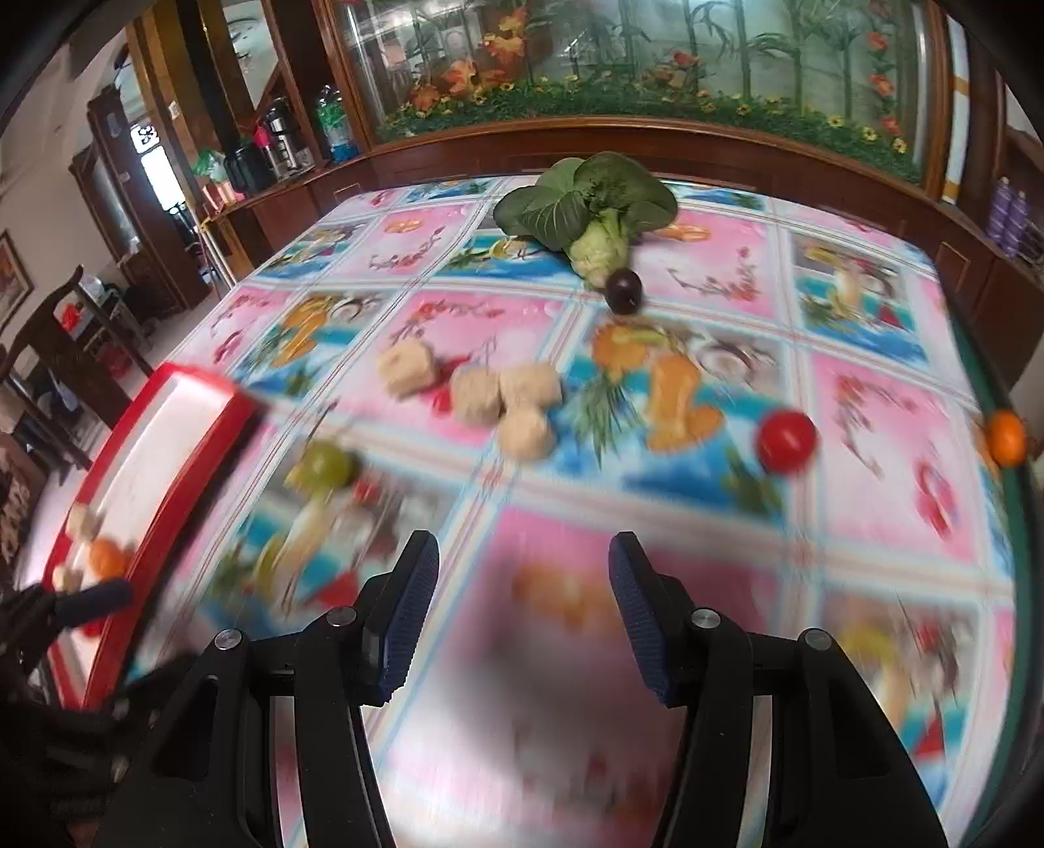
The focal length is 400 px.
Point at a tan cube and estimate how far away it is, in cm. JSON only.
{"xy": [408, 366], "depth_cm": 20.5}
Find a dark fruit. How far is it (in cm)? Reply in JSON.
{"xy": [625, 284], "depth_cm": 22.3}
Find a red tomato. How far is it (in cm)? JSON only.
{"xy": [788, 437], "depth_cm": 14.2}
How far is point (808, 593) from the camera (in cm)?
12.2
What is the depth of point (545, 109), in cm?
84.4
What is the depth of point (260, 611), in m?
0.155
